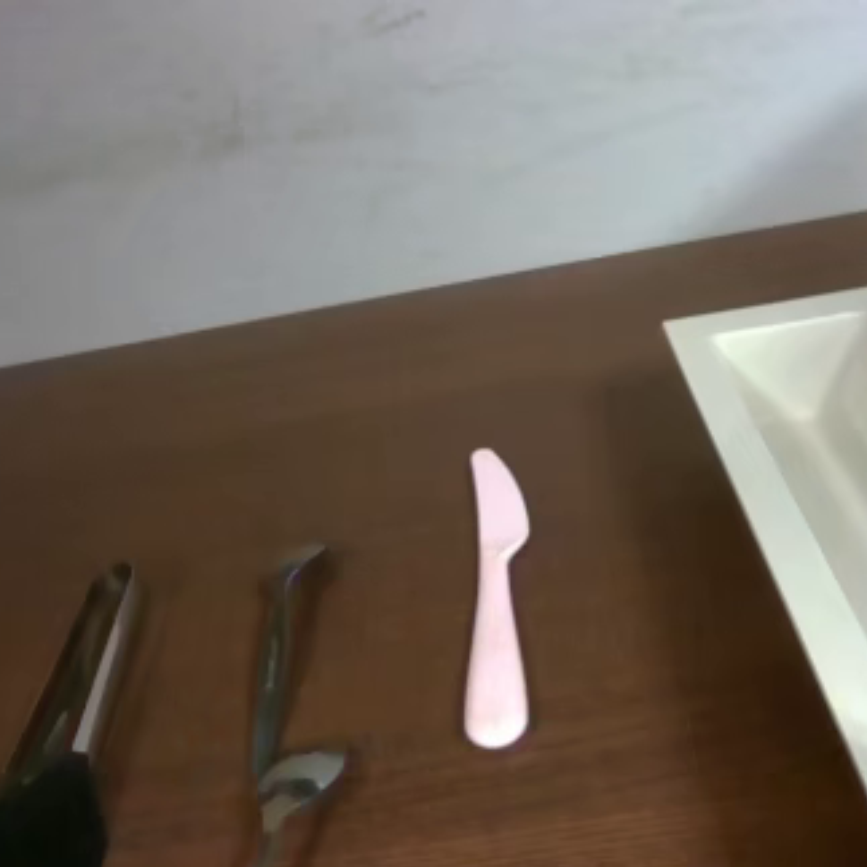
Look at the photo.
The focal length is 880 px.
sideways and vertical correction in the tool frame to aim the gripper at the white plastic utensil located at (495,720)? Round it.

Left by 1 cm, then down by 13 cm

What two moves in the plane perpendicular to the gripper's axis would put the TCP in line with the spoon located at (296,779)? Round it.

Left by 7 cm, then down by 14 cm

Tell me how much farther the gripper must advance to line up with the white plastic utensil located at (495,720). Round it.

Roughly 16 cm

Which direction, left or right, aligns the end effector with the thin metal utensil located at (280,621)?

Left

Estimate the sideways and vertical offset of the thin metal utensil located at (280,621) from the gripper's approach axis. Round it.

Left by 10 cm, then down by 14 cm

